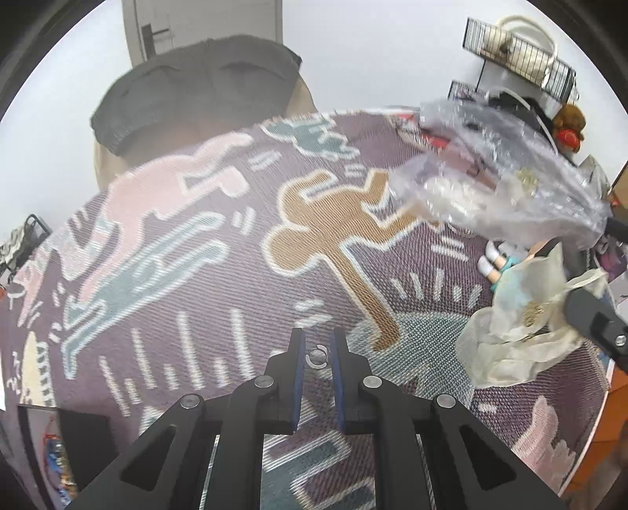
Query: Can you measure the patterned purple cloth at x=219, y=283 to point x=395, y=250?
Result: 5.9 inches.
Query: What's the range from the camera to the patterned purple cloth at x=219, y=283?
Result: 7.2 inches.
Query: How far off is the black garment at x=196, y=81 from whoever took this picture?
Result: 12.9 inches.
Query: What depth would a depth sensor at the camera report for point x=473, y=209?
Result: 6.7 inches.
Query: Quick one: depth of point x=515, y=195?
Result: 6.1 inches.
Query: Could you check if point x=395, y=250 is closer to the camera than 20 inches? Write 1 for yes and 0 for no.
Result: 1
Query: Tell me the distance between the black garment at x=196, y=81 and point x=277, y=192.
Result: 14.9 inches.
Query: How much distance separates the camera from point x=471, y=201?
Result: 7.3 inches.
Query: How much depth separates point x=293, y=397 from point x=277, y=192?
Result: 6.3 inches.
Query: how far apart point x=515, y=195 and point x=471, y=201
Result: 1.9 inches.
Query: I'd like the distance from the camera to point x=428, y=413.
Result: 2.5 inches.
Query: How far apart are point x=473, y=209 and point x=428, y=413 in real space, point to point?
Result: 6.9 inches.
